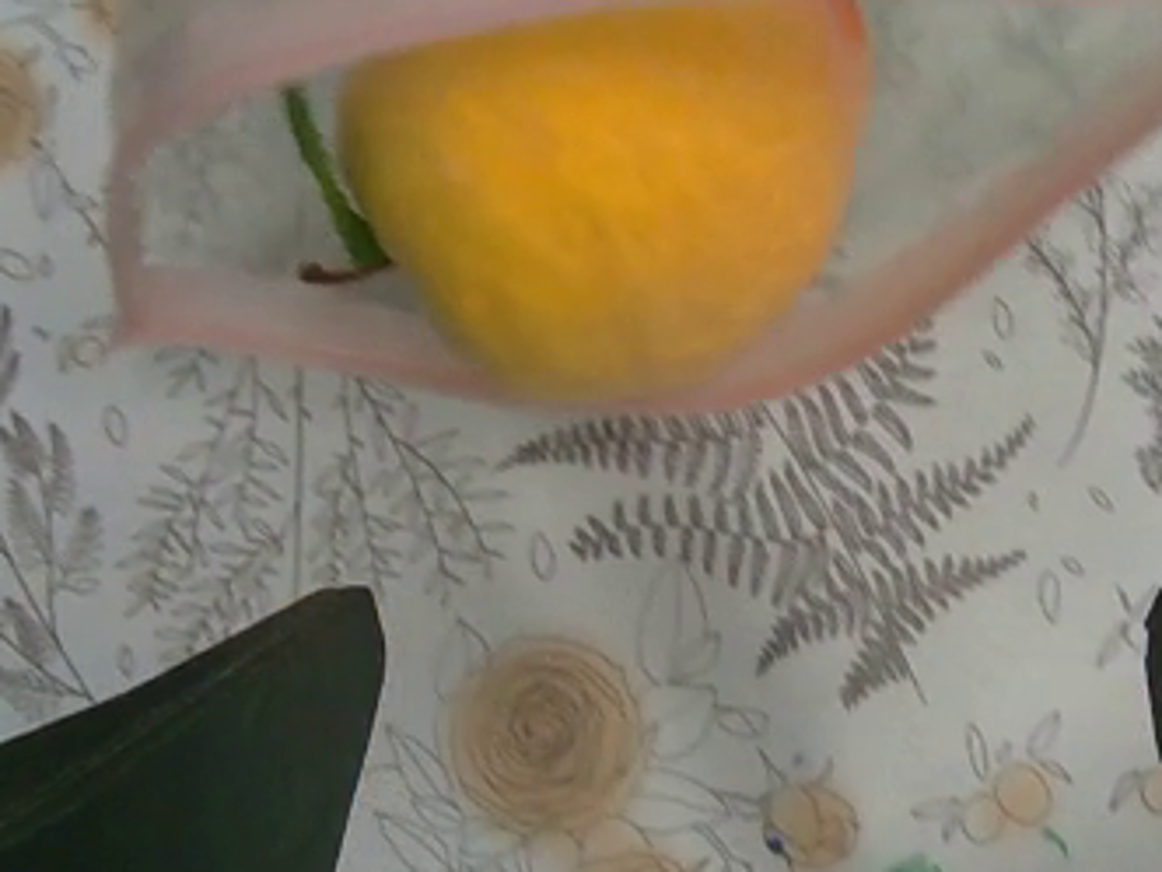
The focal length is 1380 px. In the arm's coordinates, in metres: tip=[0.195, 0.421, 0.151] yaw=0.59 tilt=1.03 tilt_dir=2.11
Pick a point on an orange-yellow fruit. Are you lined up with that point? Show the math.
Orange-yellow fruit: pixel (610, 190)
Spot straight below the gripper: (711, 639)
Offset right in the picture ≈ -0.018 m
Offset up in the picture ≈ 0.058 m
Picture right, in the arm's axes = (cos(yaw), sin(yaw)) = (cos(0.59), sin(0.59)) = (0.831, 0.556)
Picture up, in the arm's axes = (-sin(yaw), cos(yaw)) = (-0.556, 0.831)
Move = offset right × picture right + offset up × picture up = -0.018 × (0.831, 0.556) + 0.058 × (-0.556, 0.831) = (-0.047, 0.038) m
Goal = tip + move = (0.195, 0.421) + (-0.047, 0.038) = (0.148, 0.459) m
Distance to move = √((-0.047)² + 0.038²) = 0.060 m
Lined up (within 0.02 m)? 0.060 ≥ 0.02, so no
